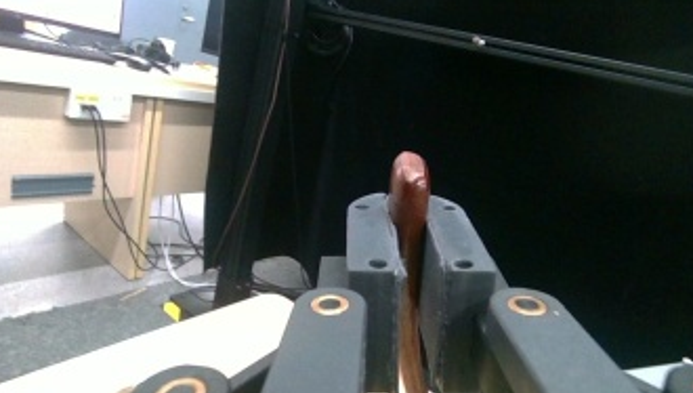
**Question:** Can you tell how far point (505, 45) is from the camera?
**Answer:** 41.9 inches.

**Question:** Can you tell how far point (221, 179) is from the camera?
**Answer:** 58.0 inches.

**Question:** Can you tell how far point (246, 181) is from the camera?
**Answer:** 57.5 inches.

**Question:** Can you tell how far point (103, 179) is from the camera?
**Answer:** 56.7 inches.

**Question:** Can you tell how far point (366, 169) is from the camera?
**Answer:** 57.3 inches.

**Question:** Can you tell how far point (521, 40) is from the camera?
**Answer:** 42.9 inches.

